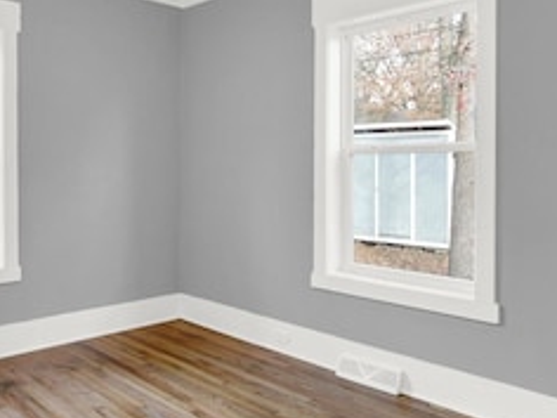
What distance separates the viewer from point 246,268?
14.6 ft

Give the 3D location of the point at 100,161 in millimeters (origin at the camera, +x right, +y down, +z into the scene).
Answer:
(-1360, -365, 4379)

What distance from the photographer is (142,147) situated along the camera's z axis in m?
4.65

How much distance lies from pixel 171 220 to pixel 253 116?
3.91 feet

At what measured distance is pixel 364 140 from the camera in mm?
3848

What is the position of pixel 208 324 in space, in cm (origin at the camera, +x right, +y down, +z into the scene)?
(-57, 88, 473)

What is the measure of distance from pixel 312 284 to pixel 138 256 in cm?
149

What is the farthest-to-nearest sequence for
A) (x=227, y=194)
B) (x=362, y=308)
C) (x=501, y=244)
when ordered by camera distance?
1. (x=227, y=194)
2. (x=362, y=308)
3. (x=501, y=244)

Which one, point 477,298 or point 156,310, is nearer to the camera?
point 477,298

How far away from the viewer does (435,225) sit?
3618mm

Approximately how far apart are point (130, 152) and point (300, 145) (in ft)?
4.60

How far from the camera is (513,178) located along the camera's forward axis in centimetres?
306

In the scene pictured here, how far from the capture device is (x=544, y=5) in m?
2.90

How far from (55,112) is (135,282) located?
1.46 meters

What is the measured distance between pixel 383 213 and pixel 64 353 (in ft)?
7.58

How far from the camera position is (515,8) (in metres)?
3.00

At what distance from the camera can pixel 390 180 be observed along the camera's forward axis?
3.79 m

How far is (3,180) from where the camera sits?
12.6 feet

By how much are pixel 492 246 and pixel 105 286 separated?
2.74 metres

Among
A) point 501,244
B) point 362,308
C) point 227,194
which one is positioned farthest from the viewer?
point 227,194

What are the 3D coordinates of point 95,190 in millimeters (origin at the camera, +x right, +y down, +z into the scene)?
(-1388, -152, 4366)

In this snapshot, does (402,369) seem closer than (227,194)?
Yes

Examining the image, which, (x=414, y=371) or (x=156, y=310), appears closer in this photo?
(x=414, y=371)
